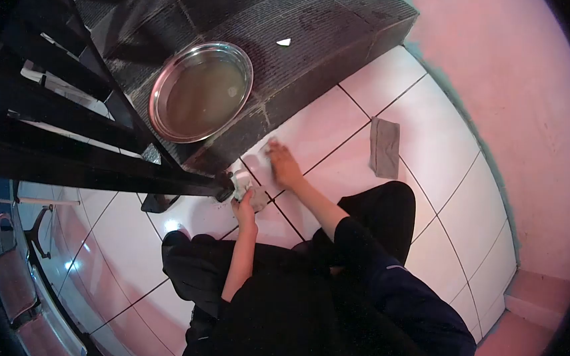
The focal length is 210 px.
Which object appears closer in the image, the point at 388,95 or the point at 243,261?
the point at 243,261

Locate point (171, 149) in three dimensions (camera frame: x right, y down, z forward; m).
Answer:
(-0.257, -0.064, 0.411)

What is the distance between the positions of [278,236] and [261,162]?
219mm

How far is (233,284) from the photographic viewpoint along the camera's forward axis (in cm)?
40.3

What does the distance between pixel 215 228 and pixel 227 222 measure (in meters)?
0.042

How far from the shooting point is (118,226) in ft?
1.899

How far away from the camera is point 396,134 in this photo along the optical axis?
58.3cm

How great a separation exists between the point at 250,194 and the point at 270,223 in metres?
0.124

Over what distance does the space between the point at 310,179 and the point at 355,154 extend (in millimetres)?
157

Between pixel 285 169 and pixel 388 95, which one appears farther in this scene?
pixel 388 95

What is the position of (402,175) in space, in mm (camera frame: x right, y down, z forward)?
(368, -9, 572)

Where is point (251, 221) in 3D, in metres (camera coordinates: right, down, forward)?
(-0.076, 0.101, 0.459)

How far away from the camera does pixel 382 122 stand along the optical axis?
0.590 meters

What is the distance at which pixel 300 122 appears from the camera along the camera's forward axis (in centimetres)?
60.9

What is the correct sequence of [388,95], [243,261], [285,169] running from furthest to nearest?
[388,95] → [285,169] → [243,261]

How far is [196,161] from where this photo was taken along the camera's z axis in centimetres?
44.5

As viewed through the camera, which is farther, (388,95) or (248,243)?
(388,95)

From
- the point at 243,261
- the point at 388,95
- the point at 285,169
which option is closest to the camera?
the point at 243,261

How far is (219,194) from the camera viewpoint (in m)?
0.584

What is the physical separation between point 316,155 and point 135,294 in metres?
0.866

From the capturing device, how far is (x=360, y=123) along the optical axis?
0.597 meters

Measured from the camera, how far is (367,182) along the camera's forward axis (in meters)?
0.574

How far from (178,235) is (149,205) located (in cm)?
14.4
